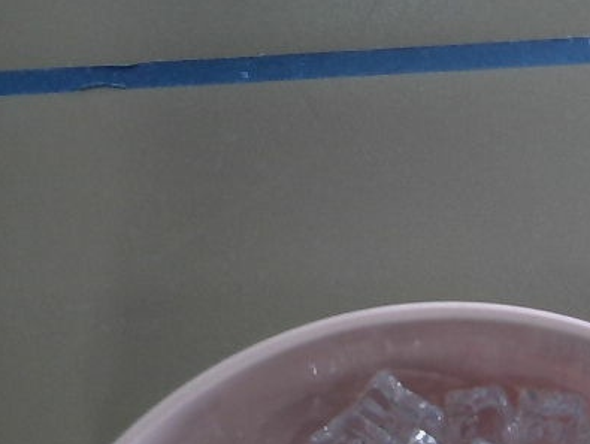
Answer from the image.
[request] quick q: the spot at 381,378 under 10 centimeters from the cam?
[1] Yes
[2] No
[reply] [2]
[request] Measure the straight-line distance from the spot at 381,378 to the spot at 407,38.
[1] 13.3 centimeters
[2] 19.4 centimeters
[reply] [1]
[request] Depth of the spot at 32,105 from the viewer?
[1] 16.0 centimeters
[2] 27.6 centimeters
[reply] [2]
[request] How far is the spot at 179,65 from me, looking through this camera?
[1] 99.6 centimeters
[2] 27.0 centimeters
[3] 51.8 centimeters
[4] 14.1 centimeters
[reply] [2]
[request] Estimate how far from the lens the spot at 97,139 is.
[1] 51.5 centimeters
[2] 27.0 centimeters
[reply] [2]
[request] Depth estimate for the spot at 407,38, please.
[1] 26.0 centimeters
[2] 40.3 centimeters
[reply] [1]
